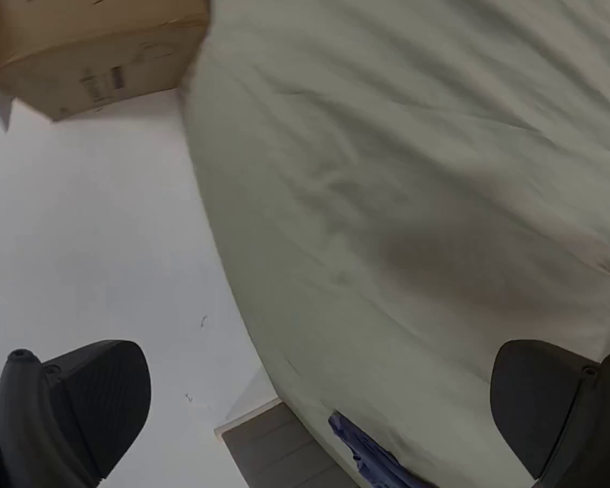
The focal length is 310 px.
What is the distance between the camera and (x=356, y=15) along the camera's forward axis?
212 mm

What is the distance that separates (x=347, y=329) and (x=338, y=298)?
0.06 meters

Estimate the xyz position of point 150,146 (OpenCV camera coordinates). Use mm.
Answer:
(-586, -350, 1020)

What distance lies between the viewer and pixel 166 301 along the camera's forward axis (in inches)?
45.81

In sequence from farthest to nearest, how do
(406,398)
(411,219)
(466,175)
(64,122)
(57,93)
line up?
(64,122), (57,93), (406,398), (411,219), (466,175)

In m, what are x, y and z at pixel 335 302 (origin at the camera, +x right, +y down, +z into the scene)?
(0.046, 0.089, 0.459)

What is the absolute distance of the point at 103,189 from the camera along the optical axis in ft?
3.17

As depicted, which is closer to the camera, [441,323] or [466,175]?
[466,175]

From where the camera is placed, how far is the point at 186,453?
131.5 cm

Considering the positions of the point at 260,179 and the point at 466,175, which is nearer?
the point at 466,175

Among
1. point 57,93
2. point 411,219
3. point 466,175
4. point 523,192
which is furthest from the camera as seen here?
point 57,93

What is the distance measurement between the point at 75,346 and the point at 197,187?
2.781 ft

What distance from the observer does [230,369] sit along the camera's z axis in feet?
4.46

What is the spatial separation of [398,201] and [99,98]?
1.01 meters

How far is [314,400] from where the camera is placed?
2.835 feet

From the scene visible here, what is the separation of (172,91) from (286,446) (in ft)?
5.07

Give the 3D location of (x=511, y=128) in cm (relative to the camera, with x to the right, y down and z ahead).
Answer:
(13.1, -6.9, 15.5)

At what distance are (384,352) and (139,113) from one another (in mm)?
1117

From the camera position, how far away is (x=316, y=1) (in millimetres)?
243

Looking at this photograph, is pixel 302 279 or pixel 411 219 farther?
pixel 302 279

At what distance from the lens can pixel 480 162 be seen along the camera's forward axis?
0.603 feet

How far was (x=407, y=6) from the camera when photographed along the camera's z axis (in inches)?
6.73

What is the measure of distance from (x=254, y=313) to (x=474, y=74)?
992 mm
